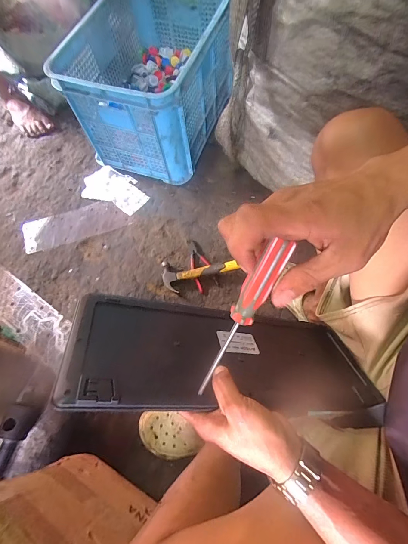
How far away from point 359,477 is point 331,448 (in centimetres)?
4.8

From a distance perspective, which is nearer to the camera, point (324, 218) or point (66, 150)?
point (324, 218)

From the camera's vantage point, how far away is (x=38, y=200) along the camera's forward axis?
0.886 meters

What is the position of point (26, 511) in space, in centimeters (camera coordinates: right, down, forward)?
(-19.8, 26.8, 31.8)

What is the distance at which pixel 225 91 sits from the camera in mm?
961

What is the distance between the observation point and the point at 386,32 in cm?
37.7

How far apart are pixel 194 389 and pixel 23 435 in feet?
1.713

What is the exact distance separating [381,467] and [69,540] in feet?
1.216

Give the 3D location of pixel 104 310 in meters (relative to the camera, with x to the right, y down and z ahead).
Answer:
(-0.128, 0.050, 0.370)

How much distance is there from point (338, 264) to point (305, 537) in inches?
10.64

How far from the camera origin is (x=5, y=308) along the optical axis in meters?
0.751

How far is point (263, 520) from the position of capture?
285mm

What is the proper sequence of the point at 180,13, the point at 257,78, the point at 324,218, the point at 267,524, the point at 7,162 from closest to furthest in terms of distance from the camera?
the point at 324,218
the point at 267,524
the point at 257,78
the point at 180,13
the point at 7,162

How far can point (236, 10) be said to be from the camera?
50.3 centimetres

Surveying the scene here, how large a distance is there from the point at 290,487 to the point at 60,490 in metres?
0.326

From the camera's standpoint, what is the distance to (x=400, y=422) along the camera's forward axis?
0.933ft

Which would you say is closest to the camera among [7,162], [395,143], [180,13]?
[395,143]

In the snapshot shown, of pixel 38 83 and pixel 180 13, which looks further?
pixel 38 83

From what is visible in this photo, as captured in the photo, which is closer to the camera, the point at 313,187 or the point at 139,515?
the point at 313,187

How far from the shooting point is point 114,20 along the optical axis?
0.881 m

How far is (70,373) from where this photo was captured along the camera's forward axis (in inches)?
10.94

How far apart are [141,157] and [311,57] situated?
0.532 m

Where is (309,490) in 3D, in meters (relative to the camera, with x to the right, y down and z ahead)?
(0.096, 0.199, 0.249)
